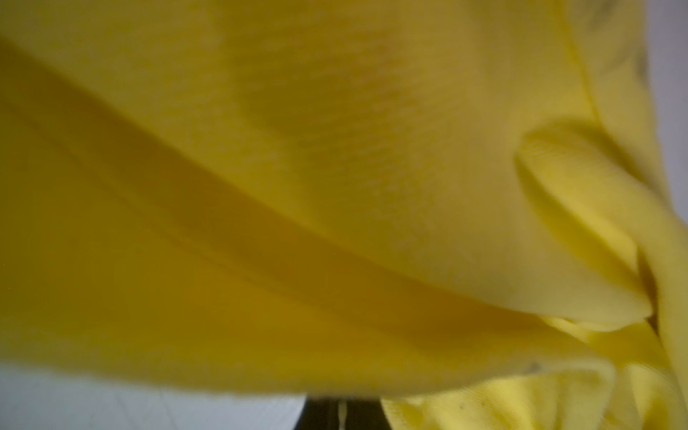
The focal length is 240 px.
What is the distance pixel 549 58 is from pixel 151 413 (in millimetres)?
175

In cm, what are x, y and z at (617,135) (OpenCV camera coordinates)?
(9.0, -2.4, 7.9)

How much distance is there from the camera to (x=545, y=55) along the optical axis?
7.1cm

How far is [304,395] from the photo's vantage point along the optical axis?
0.069m

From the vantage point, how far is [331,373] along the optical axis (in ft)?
0.242

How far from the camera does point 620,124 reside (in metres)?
0.077

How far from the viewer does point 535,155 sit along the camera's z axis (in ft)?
0.277

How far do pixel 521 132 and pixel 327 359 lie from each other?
0.308 ft

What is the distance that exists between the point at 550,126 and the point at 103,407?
177 mm

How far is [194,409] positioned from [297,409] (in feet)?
0.140

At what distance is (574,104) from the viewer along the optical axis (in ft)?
0.254

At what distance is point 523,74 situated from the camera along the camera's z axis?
0.073 meters

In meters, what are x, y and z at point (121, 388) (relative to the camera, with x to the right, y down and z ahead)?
(-0.077, 0.056, 0.083)

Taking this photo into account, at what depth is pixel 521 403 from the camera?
4.92 inches

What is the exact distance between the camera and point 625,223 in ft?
0.300

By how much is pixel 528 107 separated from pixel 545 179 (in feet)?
0.088

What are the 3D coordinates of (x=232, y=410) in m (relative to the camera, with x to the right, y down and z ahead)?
(-0.047, 0.076, 0.100)

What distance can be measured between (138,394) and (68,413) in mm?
20
